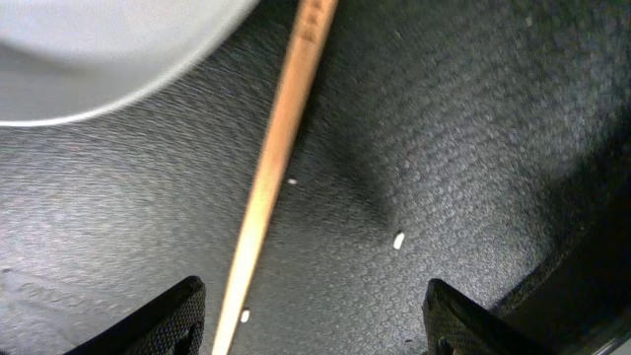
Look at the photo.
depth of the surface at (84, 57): 4in
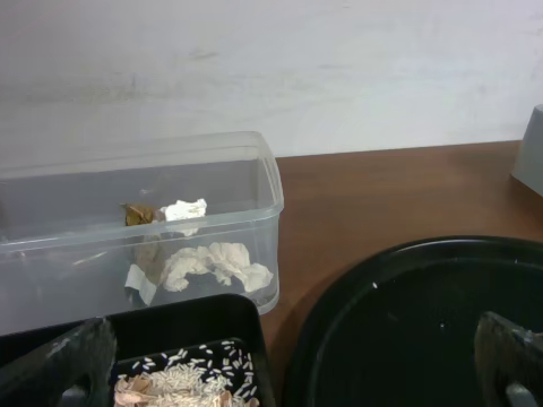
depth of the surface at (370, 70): 22in
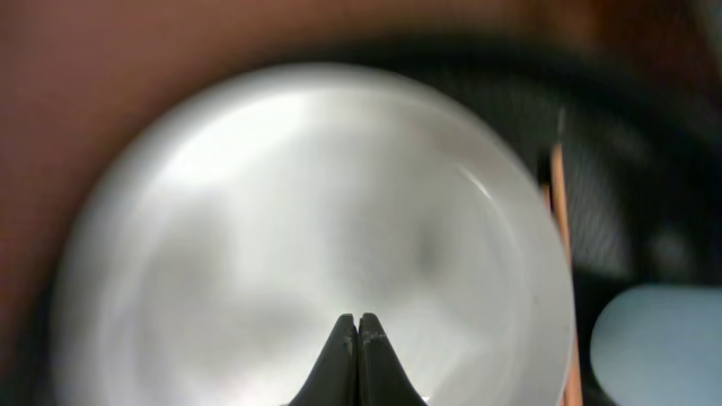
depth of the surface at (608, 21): 7in
